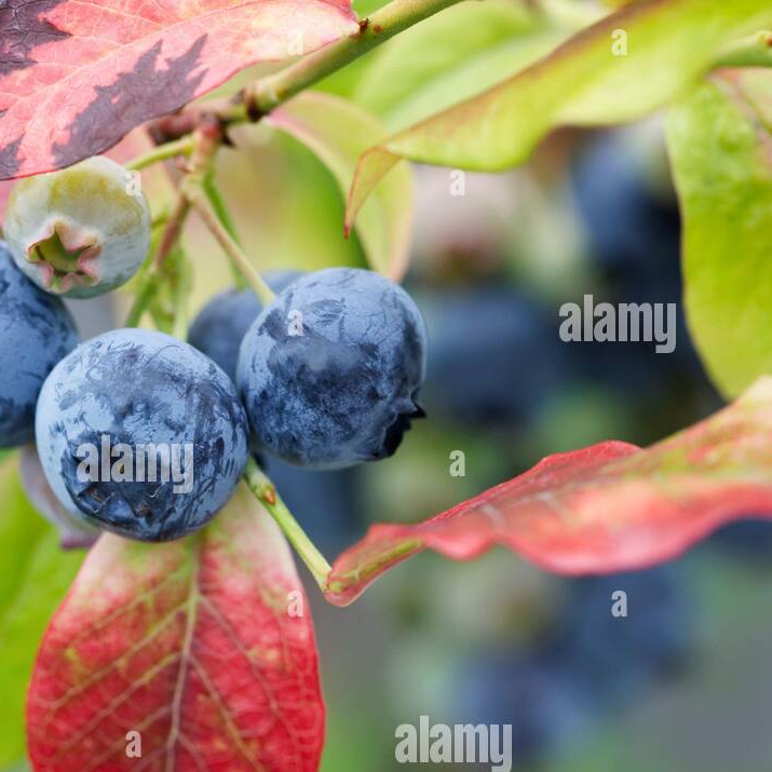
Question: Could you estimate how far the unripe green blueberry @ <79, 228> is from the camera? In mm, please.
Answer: ~140 millimetres

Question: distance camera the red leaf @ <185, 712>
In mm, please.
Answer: ~152 millimetres

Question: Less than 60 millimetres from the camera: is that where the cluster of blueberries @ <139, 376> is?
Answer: No

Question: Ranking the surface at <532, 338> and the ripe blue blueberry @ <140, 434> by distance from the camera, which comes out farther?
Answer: The surface at <532, 338>

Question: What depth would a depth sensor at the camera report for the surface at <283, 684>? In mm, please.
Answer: ~149 millimetres

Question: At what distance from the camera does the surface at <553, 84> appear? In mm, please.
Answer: ~134 millimetres

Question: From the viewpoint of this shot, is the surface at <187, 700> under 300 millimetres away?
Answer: Yes

